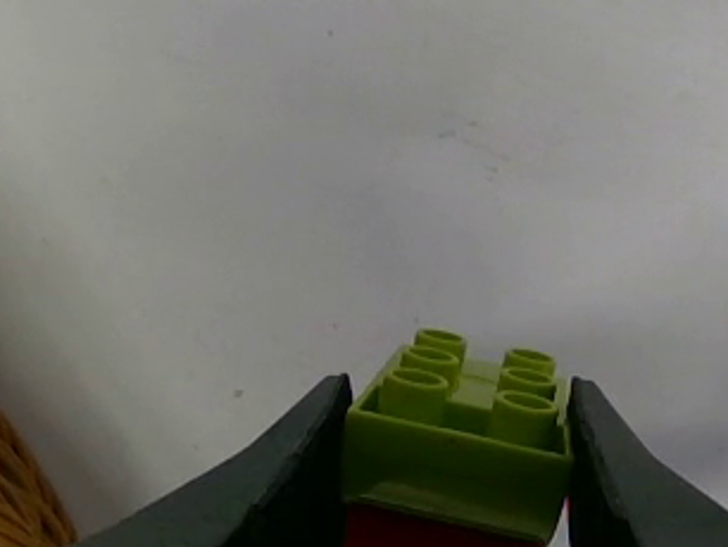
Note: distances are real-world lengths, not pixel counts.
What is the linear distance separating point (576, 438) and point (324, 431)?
3.3cm

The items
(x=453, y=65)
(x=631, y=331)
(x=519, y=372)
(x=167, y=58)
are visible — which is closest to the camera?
(x=519, y=372)

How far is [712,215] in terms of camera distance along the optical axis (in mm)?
344

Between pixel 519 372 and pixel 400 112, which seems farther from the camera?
pixel 400 112

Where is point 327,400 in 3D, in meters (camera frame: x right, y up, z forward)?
(-0.005, -0.018, 0.134)

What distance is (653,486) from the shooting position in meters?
0.10

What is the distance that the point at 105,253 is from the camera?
0.29 m

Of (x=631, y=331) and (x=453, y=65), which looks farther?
(x=631, y=331)

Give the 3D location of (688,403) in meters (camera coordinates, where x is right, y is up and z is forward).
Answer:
(0.135, -0.054, 0.374)

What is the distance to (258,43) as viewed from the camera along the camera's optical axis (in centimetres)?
28.0

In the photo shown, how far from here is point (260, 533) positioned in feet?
0.29

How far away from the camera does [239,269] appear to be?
0.30 m

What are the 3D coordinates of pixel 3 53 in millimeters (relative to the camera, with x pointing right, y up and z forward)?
(-96, 59, 265)

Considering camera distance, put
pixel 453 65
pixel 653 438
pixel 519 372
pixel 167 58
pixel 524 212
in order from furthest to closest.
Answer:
pixel 653 438
pixel 524 212
pixel 453 65
pixel 167 58
pixel 519 372

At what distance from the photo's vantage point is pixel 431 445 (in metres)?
0.13

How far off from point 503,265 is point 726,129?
0.10 metres

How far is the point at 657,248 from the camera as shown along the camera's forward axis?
1.124 ft

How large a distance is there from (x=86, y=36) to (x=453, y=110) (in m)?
0.11

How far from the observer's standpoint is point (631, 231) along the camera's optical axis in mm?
337

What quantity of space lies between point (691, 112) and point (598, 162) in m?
0.04

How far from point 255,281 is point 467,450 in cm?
18.3

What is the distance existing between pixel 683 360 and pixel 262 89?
0.655 ft

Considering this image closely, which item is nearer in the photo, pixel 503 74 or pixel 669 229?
pixel 503 74
